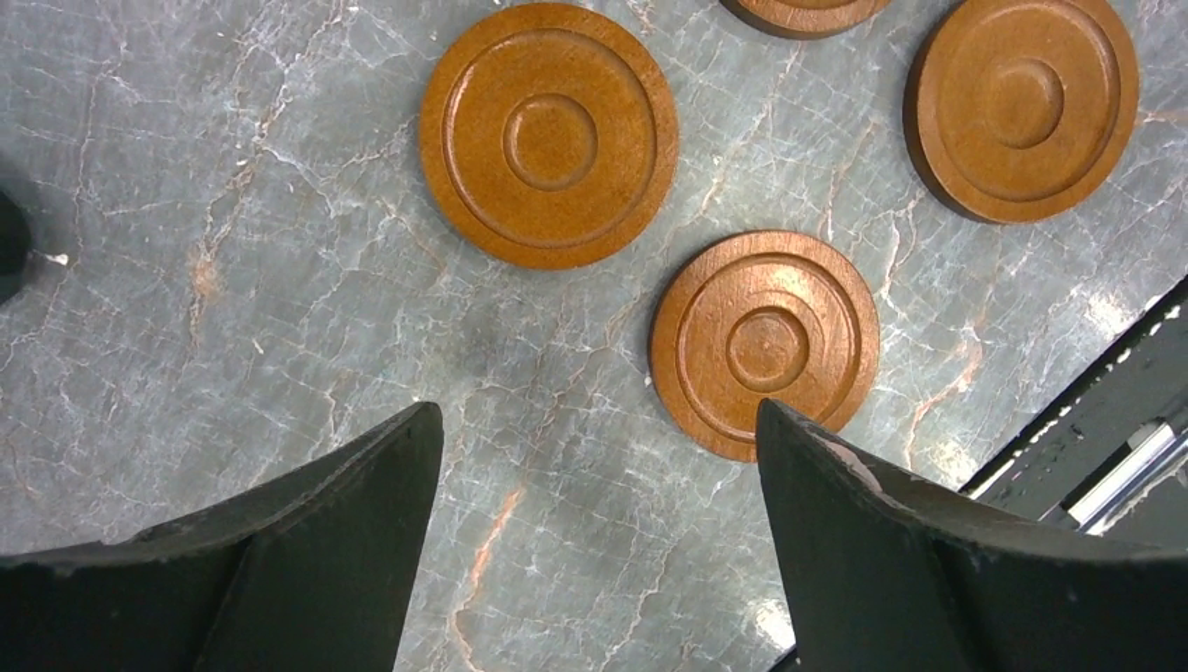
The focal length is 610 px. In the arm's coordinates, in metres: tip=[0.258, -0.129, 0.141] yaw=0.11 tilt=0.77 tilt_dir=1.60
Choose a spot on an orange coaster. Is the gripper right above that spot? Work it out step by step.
Orange coaster: at (547, 108)
Spot straight below the gripper: (577, 344)
Gap right in the image ~ -0.012 m
Gap up in the image ~ 0.103 m
Image right, in the arm's axes = (cos(yaw), sin(yaw)) = (cos(0.11), sin(0.11)) = (0.994, 0.110)
Image up, in the arm's axes = (-sin(yaw), cos(yaw)) = (-0.110, 0.994)
Move = gap right * image right + gap up * image up = -0.012 * (0.994, 0.110) + 0.103 * (-0.110, 0.994) = (-0.023, 0.101) m
Goal = tip + move = (0.258, -0.129) + (-0.023, 0.101) = (0.235, -0.028) m
Length of the move = sqrt((-0.023)**2 + 0.101**2) = 0.104 m
Lined up (within 0.02 m)? 0.104 >= 0.02, so no
